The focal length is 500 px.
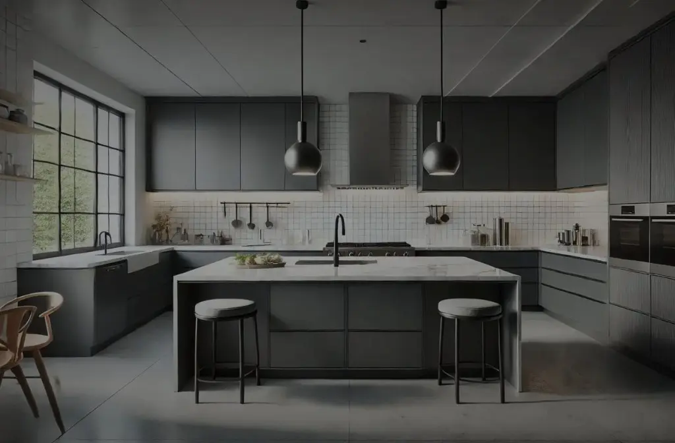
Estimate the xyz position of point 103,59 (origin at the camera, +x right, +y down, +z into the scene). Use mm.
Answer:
(-2243, -1554, 4836)

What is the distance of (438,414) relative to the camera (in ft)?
9.77

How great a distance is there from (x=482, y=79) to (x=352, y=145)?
168 centimetres

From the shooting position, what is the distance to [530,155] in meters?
6.34

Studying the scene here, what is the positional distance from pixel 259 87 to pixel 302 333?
3.33 metres

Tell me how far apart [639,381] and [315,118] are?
441 centimetres

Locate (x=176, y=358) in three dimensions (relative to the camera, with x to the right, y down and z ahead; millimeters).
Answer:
(-1084, 920, 3387)

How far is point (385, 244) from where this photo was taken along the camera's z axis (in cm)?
621

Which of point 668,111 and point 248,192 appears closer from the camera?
point 668,111

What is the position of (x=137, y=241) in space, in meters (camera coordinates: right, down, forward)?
(-2.47, 0.25, 6.22)

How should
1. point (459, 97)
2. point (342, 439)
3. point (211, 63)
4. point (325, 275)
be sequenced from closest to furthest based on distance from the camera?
point (342, 439) → point (325, 275) → point (211, 63) → point (459, 97)

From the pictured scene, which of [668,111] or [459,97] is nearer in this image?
[668,111]

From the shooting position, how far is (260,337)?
3.62 metres

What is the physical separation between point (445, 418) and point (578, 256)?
2.94m

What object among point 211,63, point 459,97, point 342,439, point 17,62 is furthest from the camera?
point 459,97

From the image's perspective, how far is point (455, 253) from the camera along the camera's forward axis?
19.9ft

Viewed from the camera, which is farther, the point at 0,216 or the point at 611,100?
the point at 611,100

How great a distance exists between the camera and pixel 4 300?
3.90 m

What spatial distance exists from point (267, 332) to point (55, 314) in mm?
1940

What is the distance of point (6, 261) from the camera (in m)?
3.91

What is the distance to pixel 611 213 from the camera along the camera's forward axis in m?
4.50

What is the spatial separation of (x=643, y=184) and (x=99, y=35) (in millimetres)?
4603

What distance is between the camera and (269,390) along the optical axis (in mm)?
3402
